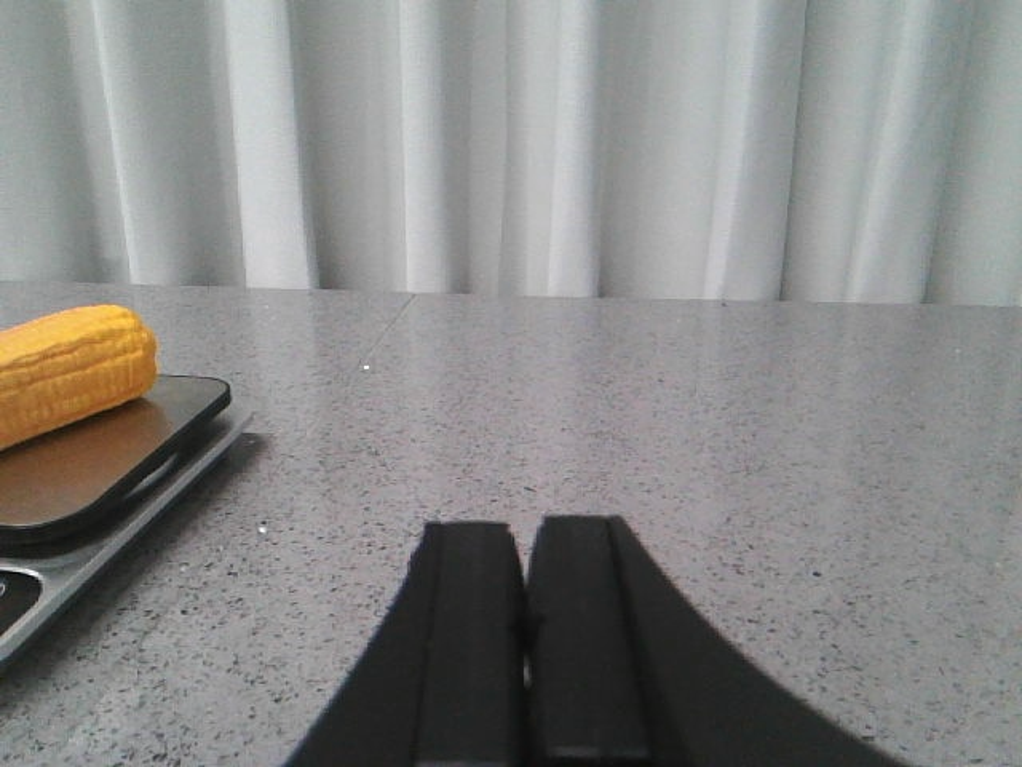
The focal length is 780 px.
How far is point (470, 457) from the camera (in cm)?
40.5
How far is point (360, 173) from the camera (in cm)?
71.9
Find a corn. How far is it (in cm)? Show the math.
Position in the image: (75, 363)
Edge pixels: (52, 316), (85, 416)
Size in pixels = √((85 − 52)² + (416 − 316)²) = 105 px
Physical size ≈ 4.7 cm
Distance = focal length × physical size ÷ size in pixels = 780 × 4.7 ÷ 105 = 34.9 cm
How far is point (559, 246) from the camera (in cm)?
70.8
